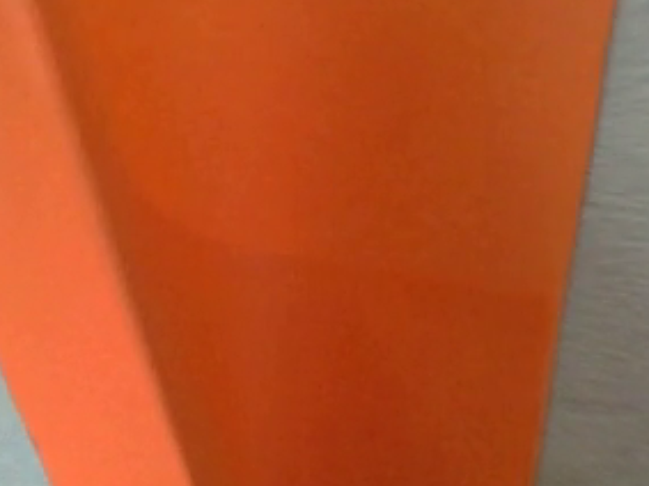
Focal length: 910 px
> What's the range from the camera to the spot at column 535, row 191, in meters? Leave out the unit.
0.093
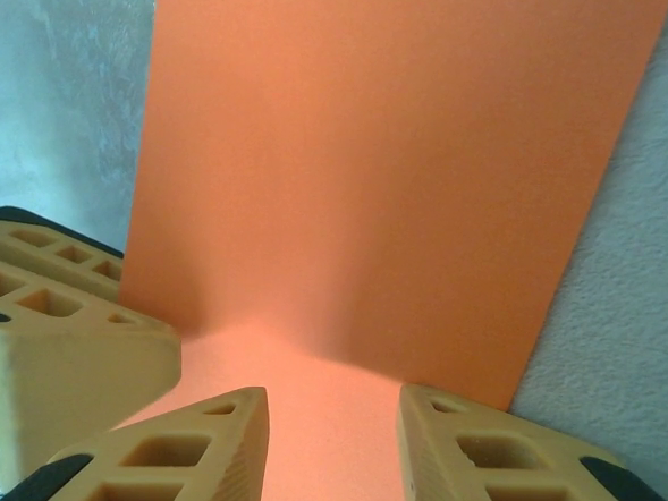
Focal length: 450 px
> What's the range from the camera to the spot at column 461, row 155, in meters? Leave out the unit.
0.069
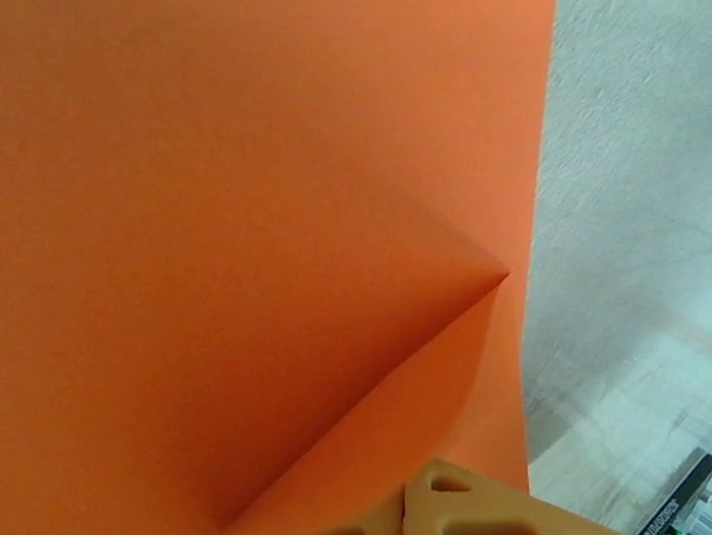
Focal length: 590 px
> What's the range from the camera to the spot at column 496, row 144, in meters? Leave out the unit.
0.072
